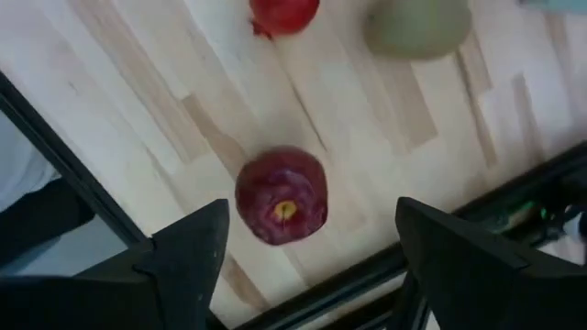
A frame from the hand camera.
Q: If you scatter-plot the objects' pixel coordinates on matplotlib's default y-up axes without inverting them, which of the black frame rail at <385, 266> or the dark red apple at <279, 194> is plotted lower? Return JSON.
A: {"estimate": "the dark red apple"}
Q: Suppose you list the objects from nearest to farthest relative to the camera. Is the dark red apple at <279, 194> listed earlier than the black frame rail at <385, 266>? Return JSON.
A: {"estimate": "yes"}
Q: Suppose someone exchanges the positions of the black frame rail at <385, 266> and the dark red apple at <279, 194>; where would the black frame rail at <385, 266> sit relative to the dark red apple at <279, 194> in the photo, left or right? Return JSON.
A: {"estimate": "left"}
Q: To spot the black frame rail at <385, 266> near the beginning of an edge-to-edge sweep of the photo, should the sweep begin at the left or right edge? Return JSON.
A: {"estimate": "right"}
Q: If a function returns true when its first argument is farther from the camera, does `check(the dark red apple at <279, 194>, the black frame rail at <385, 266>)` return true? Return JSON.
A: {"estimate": "no"}
